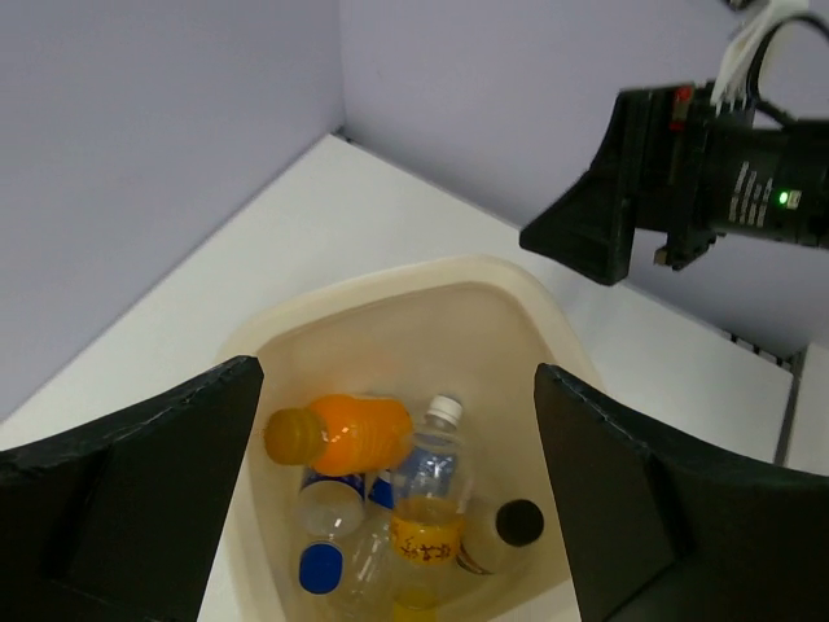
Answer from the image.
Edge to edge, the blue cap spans 2.9 cm.
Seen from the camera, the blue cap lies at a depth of 35.1 cm.
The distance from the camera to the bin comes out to 30.8 cm.
